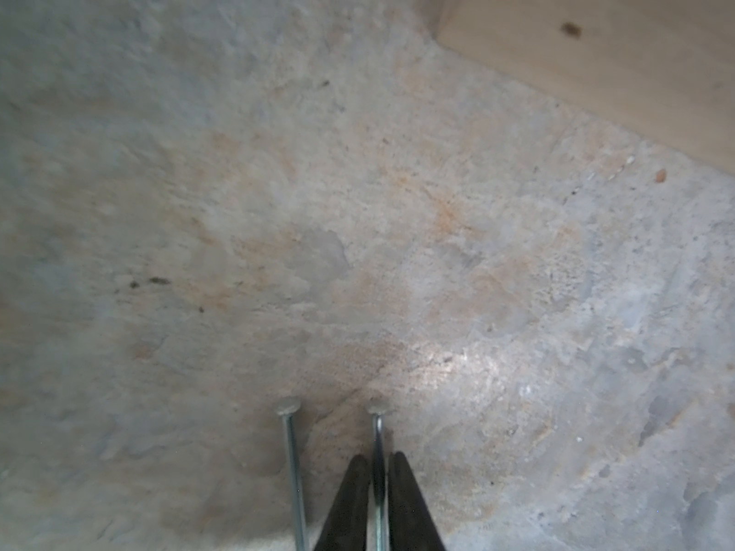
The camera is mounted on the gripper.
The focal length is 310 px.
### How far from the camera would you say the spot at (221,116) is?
0.073 m

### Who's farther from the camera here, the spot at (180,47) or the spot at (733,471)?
the spot at (733,471)

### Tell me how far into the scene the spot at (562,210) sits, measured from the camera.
0.087 m

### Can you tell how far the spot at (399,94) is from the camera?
0.077 m

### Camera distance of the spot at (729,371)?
0.104 m

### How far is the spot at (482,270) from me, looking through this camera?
0.087 m

